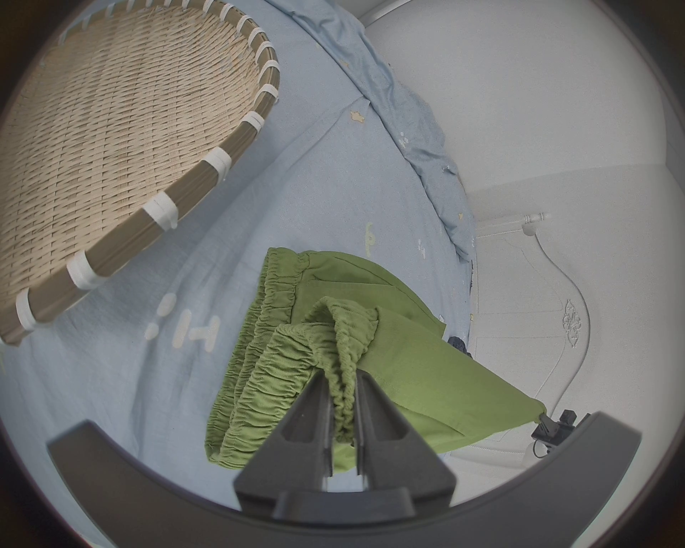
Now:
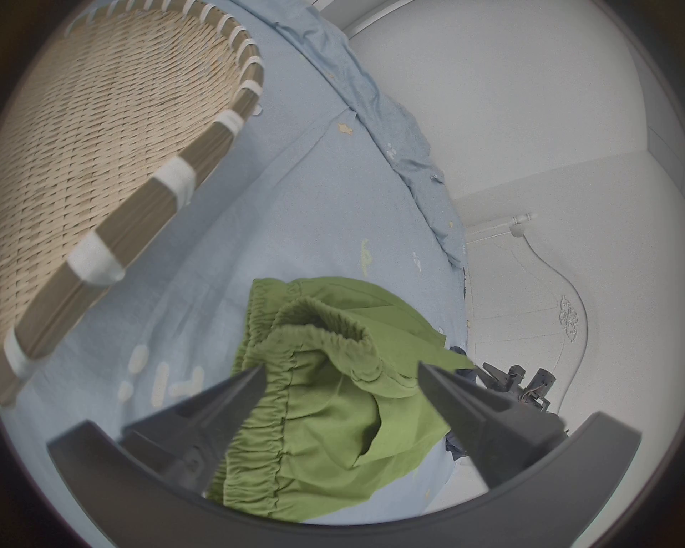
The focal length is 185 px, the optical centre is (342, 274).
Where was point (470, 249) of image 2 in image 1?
[480, 244]
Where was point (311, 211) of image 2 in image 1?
[320, 193]
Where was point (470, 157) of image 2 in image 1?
[487, 151]
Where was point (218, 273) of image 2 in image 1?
[237, 240]
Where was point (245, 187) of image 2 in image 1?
[262, 170]
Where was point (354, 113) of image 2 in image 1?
[368, 102]
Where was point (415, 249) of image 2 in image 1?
[420, 236]
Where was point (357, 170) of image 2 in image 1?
[367, 157]
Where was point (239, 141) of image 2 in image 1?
[260, 133]
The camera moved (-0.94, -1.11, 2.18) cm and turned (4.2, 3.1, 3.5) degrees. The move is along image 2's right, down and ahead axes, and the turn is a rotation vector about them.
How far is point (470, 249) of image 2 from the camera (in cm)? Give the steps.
Same point in image 1: (480, 244)
Lens distortion: too large to triangulate
Depth ≈ 107.7 cm
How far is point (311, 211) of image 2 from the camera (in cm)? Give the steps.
Same point in image 1: (320, 193)
Lens distortion: small
Corrected for the turn = (320, 193) rotated by (-4.2, -3.1, -3.5) degrees = (306, 210)
Disparity in x = 306 − 311 = -5 px, too small to triangulate
Depth ≈ 18.3 cm
